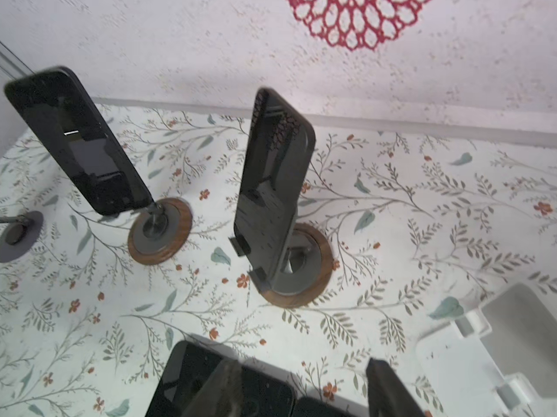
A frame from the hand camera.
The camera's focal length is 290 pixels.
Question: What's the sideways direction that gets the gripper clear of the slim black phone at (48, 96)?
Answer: right

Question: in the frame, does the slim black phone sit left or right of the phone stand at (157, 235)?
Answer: left

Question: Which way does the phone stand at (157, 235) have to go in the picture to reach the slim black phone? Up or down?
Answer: up

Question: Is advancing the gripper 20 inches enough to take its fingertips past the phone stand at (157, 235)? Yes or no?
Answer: yes

